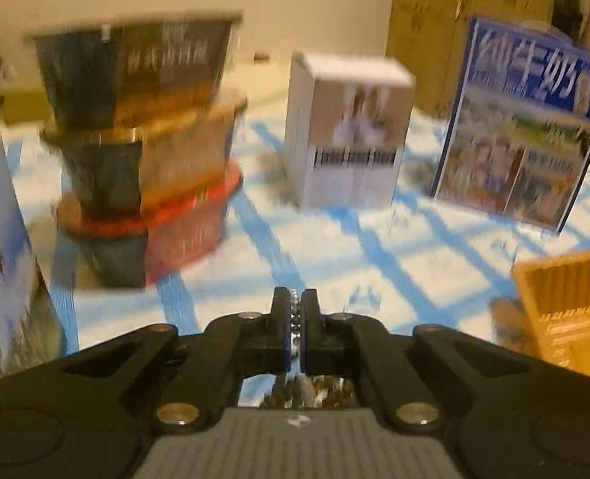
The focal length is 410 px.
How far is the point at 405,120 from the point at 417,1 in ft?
1.98

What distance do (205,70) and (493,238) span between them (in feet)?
1.42

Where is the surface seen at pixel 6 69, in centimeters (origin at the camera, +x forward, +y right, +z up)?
(73.8, -70.1, 38.7)

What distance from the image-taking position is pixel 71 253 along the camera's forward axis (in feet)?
1.37

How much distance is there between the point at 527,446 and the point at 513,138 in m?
0.56

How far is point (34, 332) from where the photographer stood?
9.93 inches

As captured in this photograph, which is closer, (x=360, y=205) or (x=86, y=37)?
(x=86, y=37)

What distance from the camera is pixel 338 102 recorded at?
0.46 metres

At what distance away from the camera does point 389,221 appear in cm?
53.6

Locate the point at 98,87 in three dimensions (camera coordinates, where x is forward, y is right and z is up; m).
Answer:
(0.264, -0.148, 0.110)

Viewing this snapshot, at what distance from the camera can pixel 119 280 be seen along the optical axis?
0.38 meters

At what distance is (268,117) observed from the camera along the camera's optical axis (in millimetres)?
808

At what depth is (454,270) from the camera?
46.5 centimetres

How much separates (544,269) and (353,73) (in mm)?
317

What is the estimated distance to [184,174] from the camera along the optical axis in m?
0.37

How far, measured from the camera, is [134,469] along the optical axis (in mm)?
49

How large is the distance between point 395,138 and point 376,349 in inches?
18.06

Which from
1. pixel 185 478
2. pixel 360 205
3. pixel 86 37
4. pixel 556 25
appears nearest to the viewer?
pixel 185 478

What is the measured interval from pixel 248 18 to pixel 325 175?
0.86 m

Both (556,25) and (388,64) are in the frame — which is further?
(556,25)

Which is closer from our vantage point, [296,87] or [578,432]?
[578,432]

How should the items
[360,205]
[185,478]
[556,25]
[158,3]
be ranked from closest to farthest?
[185,478]
[360,205]
[158,3]
[556,25]

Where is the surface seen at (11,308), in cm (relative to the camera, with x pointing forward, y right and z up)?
(21.7, -18.4, -5.0)
